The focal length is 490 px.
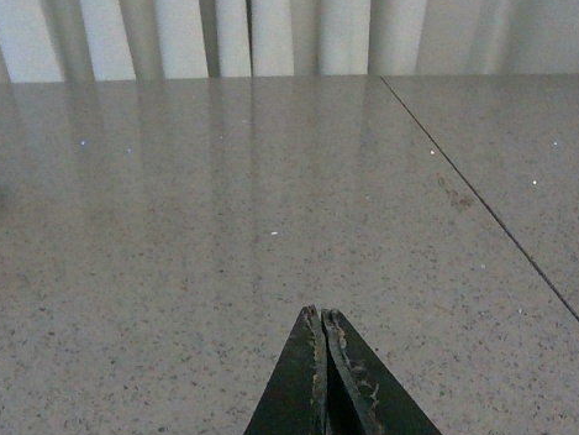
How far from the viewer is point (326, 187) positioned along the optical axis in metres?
0.428

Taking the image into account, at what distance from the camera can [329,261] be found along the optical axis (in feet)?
1.111

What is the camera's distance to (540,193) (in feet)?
1.389

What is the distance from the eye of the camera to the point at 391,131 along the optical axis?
541 millimetres

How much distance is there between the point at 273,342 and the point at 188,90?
46.8 centimetres

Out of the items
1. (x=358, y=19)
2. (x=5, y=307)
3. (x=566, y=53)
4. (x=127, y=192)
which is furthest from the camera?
(x=566, y=53)

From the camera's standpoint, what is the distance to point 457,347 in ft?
0.896

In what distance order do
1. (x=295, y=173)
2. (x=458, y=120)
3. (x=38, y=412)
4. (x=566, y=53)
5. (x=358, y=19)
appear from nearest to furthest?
(x=38, y=412) < (x=295, y=173) < (x=458, y=120) < (x=358, y=19) < (x=566, y=53)

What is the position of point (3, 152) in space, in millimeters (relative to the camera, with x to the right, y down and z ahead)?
(-296, -67, 488)

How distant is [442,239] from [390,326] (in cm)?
10.5

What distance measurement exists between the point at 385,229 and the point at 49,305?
23.7 cm

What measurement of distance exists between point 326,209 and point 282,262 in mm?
79

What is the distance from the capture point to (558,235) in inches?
14.58

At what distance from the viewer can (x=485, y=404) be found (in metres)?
0.243

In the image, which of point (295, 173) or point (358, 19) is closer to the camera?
point (295, 173)

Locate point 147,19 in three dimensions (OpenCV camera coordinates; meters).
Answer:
(-0.205, -0.287, 0.692)

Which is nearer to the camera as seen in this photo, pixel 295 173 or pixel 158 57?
pixel 295 173

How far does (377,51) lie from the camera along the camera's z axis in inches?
28.63

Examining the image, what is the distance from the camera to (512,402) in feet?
0.801

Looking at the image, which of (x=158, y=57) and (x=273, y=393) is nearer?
(x=273, y=393)

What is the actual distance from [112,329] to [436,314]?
0.189m

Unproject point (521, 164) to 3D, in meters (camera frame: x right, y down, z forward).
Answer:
(0.217, -0.049, 0.470)

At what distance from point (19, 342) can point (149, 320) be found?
0.240ft
